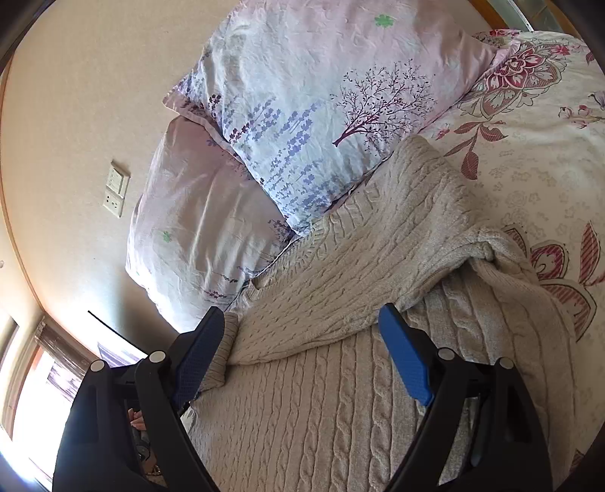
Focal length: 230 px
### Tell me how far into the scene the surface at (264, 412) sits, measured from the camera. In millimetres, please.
About 170 millimetres from the camera.

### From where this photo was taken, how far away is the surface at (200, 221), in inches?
About 15.3 inches.

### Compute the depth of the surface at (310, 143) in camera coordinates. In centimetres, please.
Its depth is about 27.1 centimetres.

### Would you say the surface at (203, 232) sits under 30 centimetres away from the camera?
nope

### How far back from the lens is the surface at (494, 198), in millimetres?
Roughly 110 millimetres.

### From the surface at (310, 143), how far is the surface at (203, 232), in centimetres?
About 24.7 centimetres apart.

